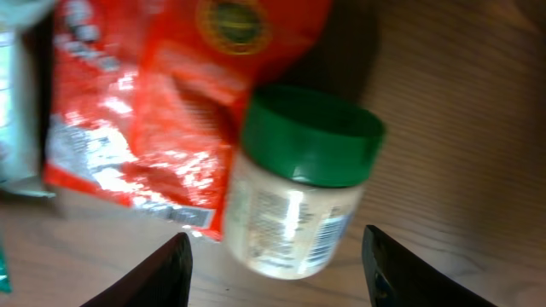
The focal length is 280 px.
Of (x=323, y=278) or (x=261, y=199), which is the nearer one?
(x=261, y=199)

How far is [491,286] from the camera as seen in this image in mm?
274

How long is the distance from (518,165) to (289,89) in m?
0.188

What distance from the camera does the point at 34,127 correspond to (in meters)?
0.128

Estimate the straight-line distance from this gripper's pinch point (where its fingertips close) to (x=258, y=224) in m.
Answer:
0.032

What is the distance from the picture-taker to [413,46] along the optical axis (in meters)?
0.155

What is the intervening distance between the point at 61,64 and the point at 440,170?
23.1 cm

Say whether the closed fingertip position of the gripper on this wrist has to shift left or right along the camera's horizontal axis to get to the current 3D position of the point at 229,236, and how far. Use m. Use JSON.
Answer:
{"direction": "left", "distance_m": 0.021}

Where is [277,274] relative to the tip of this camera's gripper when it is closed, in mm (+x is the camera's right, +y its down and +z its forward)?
(4, 24, 39)

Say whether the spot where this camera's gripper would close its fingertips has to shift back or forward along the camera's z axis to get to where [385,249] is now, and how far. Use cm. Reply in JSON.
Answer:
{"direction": "back", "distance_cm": 1.8}

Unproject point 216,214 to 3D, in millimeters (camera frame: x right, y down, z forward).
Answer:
(-31, 36, 161)

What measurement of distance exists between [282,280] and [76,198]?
0.557ft

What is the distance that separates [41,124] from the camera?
0.428ft

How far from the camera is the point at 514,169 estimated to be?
0.205 meters

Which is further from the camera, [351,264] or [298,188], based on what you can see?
[351,264]

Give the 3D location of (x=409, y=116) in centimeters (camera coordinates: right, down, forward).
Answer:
(8.8, -2.3, 17.5)

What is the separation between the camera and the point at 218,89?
12.2 cm

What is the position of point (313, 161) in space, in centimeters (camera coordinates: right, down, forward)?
(1.7, 0.4, 11.1)

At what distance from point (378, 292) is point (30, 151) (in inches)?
6.47

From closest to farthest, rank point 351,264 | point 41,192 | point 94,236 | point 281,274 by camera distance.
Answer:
point 281,274 → point 41,192 → point 94,236 → point 351,264

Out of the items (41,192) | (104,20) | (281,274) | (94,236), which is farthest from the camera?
(94,236)

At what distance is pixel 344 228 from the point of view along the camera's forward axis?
0.442ft

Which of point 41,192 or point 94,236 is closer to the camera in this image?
point 41,192

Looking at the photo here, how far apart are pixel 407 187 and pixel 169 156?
0.166m

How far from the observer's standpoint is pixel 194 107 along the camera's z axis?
0.125 m

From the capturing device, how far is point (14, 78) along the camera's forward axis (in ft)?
0.365

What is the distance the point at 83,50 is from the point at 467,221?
28.2 centimetres
